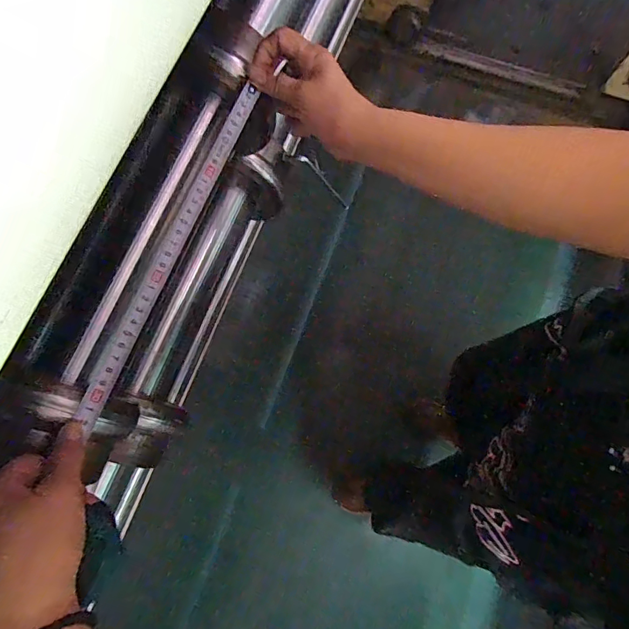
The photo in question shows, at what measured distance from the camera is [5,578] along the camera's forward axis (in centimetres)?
22.9

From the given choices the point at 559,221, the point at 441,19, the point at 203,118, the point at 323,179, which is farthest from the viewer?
the point at 441,19

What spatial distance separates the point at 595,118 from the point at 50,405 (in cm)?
166.9

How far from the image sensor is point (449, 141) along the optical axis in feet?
1.149

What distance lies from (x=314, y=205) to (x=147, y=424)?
33.3 cm

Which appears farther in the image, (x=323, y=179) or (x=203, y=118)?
(x=323, y=179)

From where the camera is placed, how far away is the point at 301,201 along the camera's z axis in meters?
0.558

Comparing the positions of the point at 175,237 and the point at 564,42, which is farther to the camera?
the point at 564,42

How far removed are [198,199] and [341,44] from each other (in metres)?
0.834

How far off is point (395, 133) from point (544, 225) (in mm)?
144

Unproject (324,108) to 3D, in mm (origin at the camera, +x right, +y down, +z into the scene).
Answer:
(9, -177, 366)

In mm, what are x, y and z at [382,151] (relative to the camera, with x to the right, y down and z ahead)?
(59, -142, 369)

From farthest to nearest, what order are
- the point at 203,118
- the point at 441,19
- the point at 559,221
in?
the point at 441,19
the point at 203,118
the point at 559,221

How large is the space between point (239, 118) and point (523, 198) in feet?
0.814

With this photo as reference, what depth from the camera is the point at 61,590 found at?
22.6cm

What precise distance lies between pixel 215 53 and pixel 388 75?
127.9cm

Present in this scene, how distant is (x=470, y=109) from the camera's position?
4.877 ft

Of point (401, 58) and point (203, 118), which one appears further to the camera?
point (401, 58)

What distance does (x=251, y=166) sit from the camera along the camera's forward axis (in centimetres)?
52.2

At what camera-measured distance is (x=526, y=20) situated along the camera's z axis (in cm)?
137.8

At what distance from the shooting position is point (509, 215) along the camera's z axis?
355 mm

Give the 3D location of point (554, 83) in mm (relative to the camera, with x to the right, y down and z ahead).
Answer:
(760, -731, 1346)

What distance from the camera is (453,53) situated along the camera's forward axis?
1377mm
